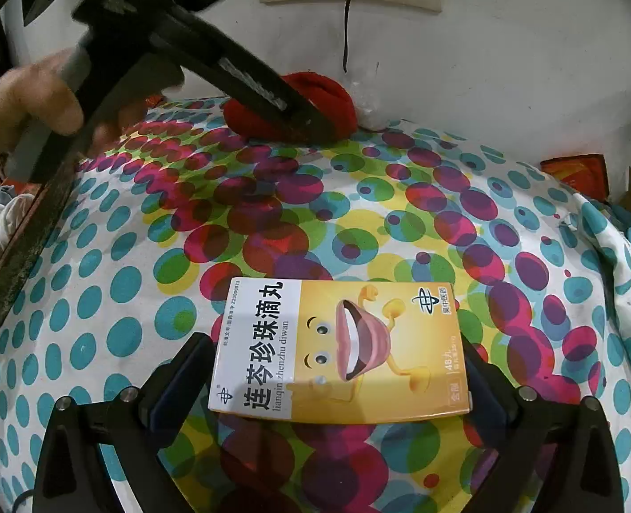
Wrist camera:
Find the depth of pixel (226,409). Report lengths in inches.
Approx. 3 inches
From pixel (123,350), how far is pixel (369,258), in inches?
Approx. 5 inches
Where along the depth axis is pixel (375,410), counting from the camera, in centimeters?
Approx. 7 centimeters
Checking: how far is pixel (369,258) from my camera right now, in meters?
Approx. 0.14 meters
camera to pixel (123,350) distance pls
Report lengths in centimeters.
Approx. 11 centimeters
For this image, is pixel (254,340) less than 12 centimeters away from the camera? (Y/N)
Y
